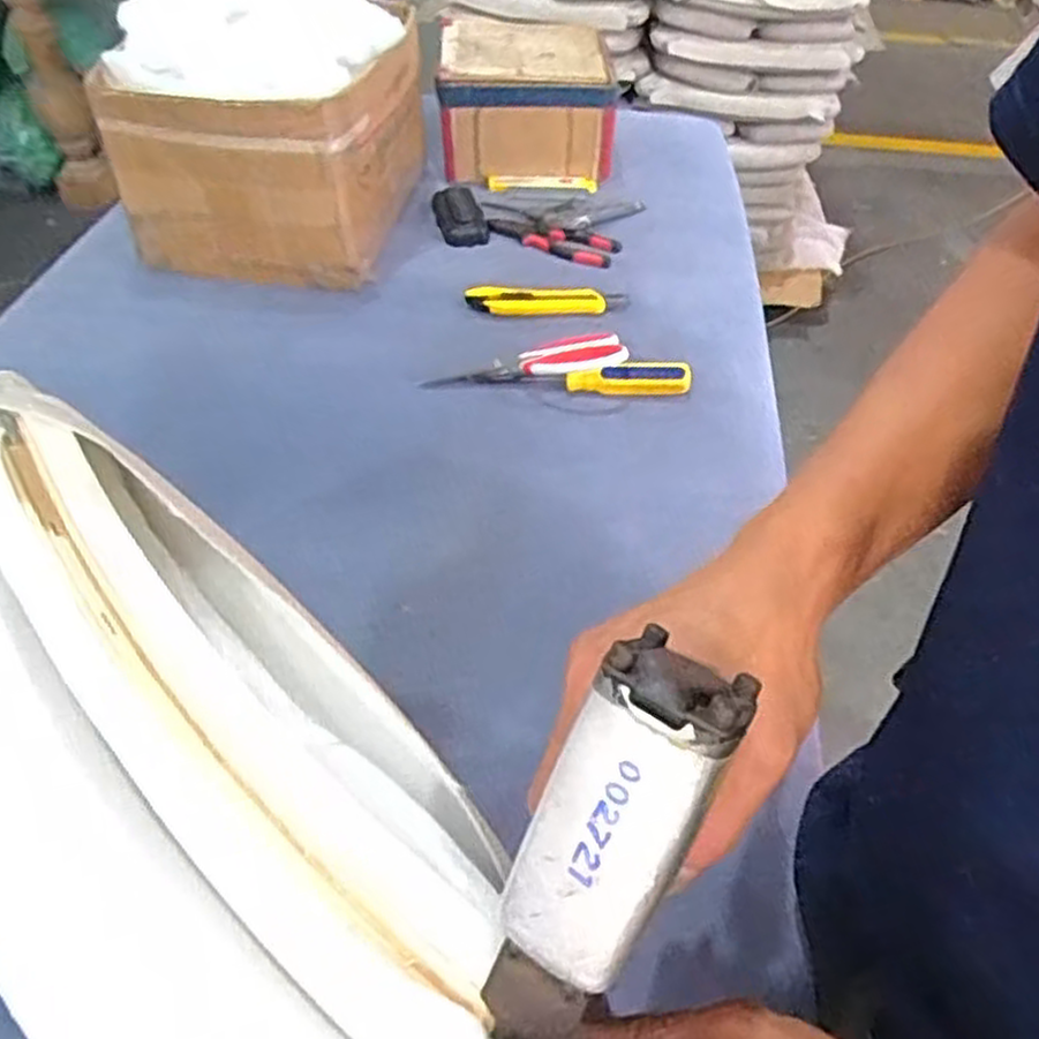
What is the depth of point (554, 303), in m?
0.884
